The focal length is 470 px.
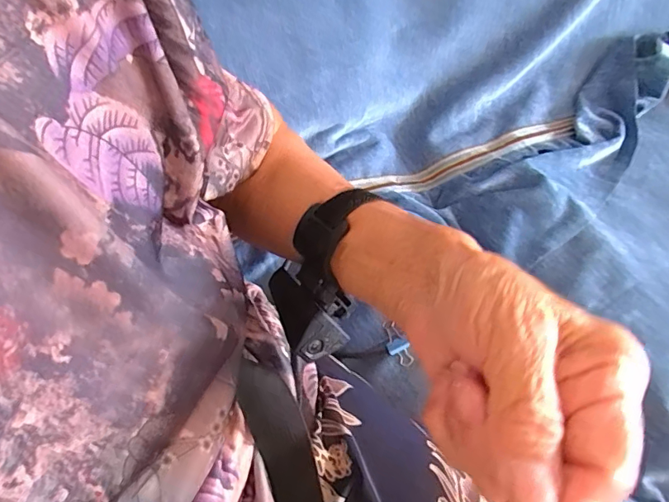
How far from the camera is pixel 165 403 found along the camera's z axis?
0.622 ft

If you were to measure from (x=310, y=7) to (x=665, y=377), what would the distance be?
1.511 ft

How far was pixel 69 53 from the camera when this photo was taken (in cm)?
16.2

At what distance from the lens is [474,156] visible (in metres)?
0.532

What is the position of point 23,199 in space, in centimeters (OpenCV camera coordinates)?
(-9.3, -1.5, 14.0)

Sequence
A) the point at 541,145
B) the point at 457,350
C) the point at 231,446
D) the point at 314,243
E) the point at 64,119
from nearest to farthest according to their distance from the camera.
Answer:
the point at 64,119 < the point at 457,350 < the point at 231,446 < the point at 314,243 < the point at 541,145

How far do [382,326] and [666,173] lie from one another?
396mm

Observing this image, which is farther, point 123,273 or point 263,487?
point 263,487

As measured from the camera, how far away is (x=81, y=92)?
16.7 cm

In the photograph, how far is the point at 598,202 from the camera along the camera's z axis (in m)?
0.509

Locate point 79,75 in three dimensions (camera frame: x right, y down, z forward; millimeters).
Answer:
(-91, -62, 167)

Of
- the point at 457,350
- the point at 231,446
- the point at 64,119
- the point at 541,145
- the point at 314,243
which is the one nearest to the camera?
the point at 64,119

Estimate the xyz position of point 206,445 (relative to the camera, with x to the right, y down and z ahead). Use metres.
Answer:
(-0.062, 0.094, 0.226)

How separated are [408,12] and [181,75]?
392mm

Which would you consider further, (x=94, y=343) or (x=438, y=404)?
(x=438, y=404)

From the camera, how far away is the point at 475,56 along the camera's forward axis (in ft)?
1.834

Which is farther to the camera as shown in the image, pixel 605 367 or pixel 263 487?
pixel 263 487

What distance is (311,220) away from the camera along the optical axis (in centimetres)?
28.7

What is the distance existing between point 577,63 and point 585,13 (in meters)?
0.065

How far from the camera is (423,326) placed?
0.722 ft

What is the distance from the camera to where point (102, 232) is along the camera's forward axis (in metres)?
0.154

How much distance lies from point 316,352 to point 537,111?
0.452m

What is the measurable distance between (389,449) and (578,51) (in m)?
0.553
